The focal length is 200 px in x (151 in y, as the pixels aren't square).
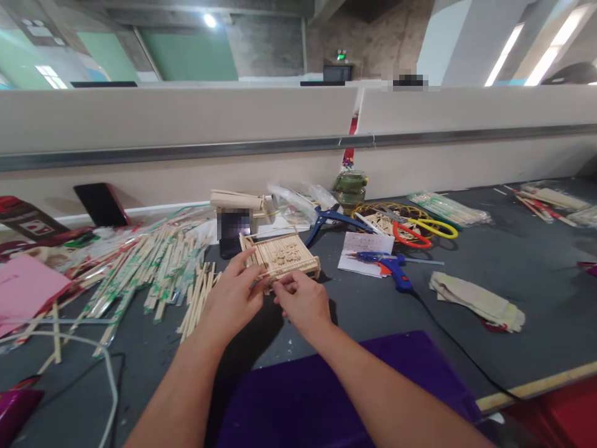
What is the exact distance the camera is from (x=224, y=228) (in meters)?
0.503

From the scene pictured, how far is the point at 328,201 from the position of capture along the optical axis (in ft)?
1.834

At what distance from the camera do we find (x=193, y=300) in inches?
15.03

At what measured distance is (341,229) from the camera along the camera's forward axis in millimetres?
551

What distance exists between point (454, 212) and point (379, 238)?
0.338m

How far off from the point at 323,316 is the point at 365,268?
0.597ft

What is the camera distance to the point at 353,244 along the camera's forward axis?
1.479ft

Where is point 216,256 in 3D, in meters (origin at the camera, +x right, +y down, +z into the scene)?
(-0.193, 0.103, 0.491)

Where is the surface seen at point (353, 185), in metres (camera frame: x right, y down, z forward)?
(0.154, -0.140, 0.530)

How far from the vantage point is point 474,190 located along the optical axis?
0.725 m

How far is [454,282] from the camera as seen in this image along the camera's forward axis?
0.335 m

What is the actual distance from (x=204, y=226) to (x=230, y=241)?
0.546 ft

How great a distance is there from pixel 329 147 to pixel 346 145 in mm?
44

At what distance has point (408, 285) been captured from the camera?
1.147 feet

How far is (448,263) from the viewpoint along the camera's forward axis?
41.0 cm

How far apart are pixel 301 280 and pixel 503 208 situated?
0.744m

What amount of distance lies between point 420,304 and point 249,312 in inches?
11.44

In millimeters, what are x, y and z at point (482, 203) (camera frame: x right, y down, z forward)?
(643, -97, 621)
